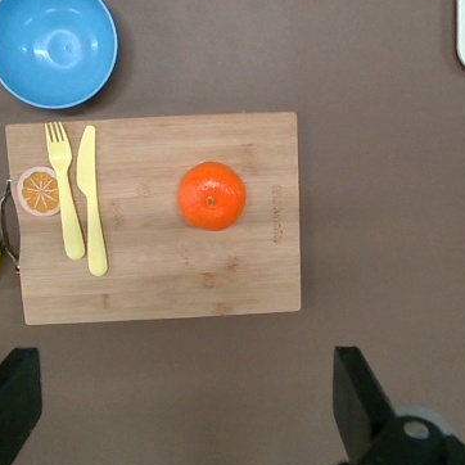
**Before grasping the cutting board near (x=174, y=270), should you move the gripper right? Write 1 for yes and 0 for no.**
0

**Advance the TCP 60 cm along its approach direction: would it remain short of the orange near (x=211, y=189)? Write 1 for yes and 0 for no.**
0

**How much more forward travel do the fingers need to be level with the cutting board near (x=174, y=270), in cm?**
41.3 cm

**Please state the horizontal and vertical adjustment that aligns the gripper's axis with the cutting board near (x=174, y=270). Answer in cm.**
left 4.4 cm; down 9.2 cm

